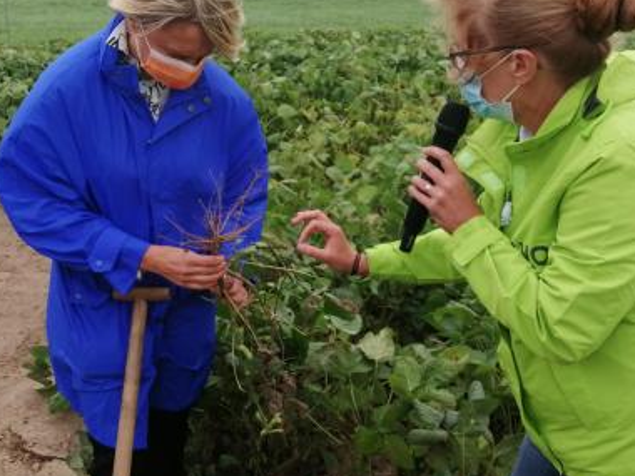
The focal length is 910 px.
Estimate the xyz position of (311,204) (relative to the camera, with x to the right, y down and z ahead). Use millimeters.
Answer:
(-25, -140, 3797)

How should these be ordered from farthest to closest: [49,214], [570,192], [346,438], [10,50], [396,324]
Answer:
[10,50], [396,324], [346,438], [49,214], [570,192]

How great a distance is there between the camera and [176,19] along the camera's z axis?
216 centimetres

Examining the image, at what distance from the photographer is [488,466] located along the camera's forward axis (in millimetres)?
2536

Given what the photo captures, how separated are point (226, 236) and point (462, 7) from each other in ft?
3.27

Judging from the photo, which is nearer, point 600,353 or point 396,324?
point 600,353

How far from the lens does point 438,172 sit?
176 cm

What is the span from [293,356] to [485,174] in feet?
3.97

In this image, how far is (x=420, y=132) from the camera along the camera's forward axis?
5.40 metres

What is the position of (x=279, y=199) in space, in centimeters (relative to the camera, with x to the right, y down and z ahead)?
(-16, -17, 389)

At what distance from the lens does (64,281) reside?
2392 mm

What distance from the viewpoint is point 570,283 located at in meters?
1.53

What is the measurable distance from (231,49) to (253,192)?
45 centimetres

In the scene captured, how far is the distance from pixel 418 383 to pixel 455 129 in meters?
0.90

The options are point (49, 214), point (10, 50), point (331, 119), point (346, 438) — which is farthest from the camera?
point (10, 50)

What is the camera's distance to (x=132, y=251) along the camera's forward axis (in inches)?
87.5

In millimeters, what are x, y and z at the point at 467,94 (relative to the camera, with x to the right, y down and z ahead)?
(301, -289, 1822)

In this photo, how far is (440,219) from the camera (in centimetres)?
173

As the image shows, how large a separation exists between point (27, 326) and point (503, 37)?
3.77 m

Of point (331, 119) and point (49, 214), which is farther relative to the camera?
point (331, 119)

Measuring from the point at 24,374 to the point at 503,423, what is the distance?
7.67 feet

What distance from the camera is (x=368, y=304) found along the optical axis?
3.50 m

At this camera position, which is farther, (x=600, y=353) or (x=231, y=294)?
(x=231, y=294)
